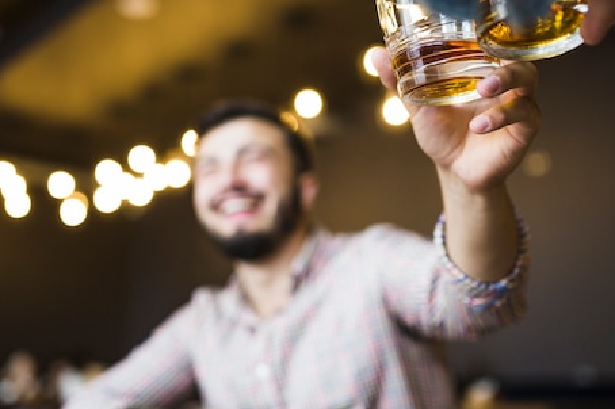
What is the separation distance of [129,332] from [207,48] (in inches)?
187

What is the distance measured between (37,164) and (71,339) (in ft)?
6.98

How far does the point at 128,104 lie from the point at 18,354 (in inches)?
134

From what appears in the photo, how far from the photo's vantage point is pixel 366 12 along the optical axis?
4.76 metres

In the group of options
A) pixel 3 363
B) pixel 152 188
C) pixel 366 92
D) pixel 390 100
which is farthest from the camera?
pixel 3 363

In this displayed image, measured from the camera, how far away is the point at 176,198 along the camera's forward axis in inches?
339

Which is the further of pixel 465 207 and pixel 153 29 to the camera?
pixel 153 29

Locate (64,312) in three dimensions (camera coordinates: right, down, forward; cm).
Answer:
(-293, 130, 874)

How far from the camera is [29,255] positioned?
8546 millimetres

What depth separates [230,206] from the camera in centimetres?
137

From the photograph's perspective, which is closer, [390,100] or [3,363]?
[390,100]

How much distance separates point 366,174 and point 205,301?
17.7 ft

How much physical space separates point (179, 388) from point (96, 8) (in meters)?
3.89

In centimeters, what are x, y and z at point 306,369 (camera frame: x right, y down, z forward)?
(0, 28, 124)

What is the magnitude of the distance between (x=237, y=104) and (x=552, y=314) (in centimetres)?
431

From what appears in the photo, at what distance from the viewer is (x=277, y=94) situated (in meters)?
6.40

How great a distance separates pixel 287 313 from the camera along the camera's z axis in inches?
51.7

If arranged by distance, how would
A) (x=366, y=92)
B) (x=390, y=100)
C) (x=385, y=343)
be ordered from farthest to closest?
(x=366, y=92)
(x=390, y=100)
(x=385, y=343)

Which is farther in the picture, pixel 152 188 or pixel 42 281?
pixel 42 281

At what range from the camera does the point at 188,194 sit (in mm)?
8516

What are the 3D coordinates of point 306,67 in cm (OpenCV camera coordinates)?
(-1, -111, 588)

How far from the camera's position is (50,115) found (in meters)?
7.13

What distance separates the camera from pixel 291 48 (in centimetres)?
546
